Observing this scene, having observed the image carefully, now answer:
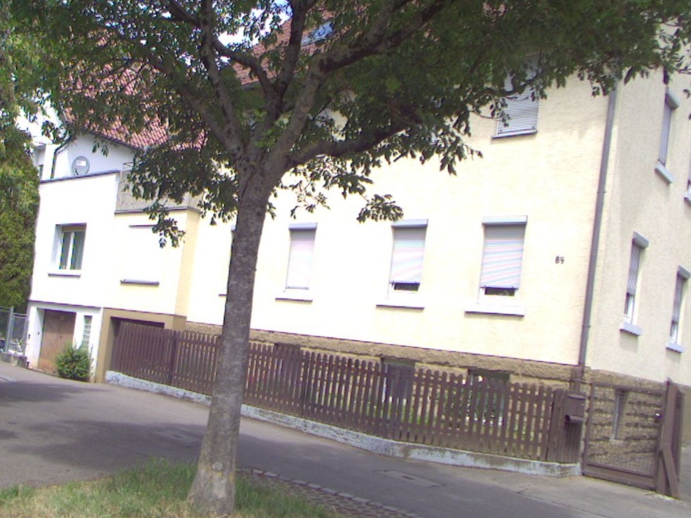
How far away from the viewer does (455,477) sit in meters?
9.67

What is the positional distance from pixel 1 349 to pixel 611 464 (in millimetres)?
16590

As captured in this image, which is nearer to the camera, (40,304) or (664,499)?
(664,499)

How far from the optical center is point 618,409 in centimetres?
1379

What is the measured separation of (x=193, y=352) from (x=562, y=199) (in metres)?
7.25

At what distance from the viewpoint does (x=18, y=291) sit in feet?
70.0

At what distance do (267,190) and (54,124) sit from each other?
2.23 meters

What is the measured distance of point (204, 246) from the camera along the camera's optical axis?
18.0 m

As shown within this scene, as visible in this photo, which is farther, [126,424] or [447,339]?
[447,339]

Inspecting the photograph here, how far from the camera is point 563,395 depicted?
446 inches

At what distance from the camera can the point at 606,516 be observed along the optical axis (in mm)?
8738

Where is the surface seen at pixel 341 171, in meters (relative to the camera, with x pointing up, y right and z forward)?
(0.70, -0.06, 6.02)

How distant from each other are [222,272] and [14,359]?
623cm

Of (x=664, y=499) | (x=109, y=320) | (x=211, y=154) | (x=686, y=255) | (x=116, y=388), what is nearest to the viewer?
(x=211, y=154)

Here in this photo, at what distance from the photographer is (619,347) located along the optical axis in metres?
13.2

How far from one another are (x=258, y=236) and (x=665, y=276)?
473 inches

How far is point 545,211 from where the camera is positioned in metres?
13.0

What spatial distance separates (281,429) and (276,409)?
785mm

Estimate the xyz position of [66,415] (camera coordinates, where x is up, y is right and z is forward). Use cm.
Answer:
(-210, -392, 912)

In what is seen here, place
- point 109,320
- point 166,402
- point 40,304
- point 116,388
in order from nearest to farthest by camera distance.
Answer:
point 166,402
point 116,388
point 109,320
point 40,304

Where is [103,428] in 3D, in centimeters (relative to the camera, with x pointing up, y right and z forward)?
(-212, -314, 852)

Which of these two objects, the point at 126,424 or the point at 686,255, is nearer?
the point at 126,424

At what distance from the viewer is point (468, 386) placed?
10964 mm
